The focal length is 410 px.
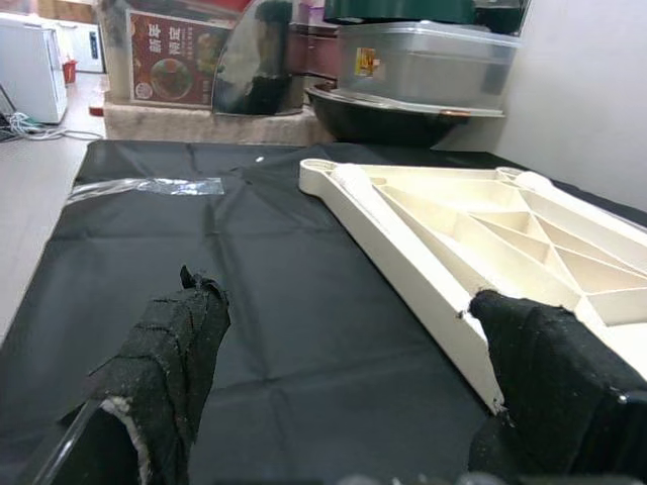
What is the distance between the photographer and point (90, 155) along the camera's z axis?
22.56 inches

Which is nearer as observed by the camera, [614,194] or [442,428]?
[442,428]

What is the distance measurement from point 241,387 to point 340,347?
7.3 cm

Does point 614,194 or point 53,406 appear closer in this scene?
point 53,406

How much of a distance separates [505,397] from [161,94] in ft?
3.293

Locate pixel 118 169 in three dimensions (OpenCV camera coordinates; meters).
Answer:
(-0.271, -0.095, 0.528)

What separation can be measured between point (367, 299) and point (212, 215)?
0.646 ft

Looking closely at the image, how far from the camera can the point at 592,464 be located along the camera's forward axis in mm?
64

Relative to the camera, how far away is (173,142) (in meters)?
0.683

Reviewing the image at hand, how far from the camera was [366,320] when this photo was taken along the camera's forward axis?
30.9 centimetres

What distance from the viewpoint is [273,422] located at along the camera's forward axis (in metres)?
0.219

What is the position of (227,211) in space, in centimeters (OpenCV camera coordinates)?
(-10.8, -3.4, 44.6)

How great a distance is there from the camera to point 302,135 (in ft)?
3.489

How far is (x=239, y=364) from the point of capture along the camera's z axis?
252mm

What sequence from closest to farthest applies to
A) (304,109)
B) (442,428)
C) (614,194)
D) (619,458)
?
(619,458) < (442,428) < (614,194) < (304,109)

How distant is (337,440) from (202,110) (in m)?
0.905

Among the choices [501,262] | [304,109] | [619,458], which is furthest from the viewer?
[304,109]

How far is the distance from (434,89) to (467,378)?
25.32 inches

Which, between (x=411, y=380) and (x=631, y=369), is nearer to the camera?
(x=631, y=369)

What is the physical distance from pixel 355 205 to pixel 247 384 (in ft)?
0.789

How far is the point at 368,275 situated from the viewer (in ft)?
1.215

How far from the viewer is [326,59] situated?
103.9 centimetres

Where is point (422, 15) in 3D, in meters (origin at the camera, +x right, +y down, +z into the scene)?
(0.172, -0.416, 0.746)
